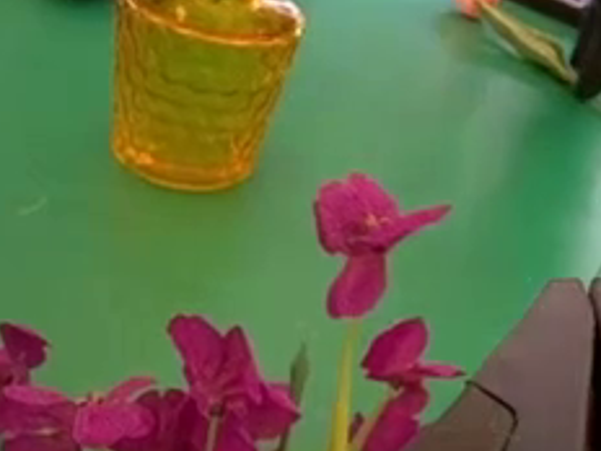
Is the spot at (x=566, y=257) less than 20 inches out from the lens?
Yes
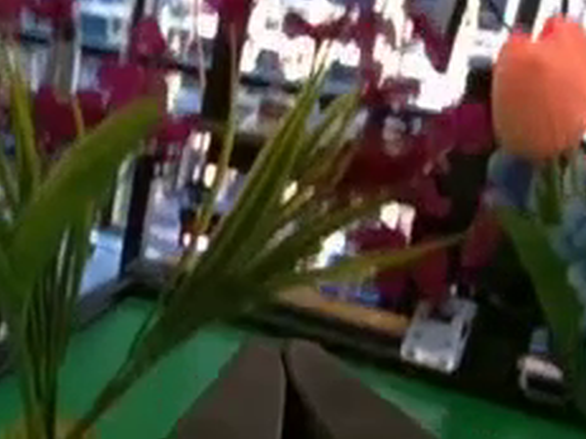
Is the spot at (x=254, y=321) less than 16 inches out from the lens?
No
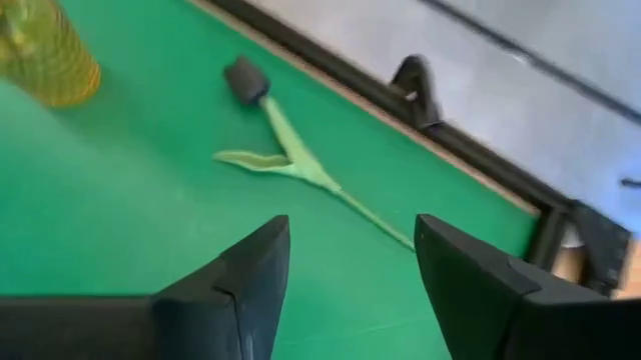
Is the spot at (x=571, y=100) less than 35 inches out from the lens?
No
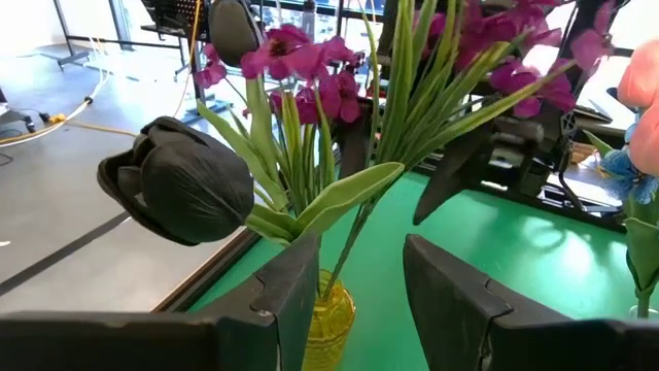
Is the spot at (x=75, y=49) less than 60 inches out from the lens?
No
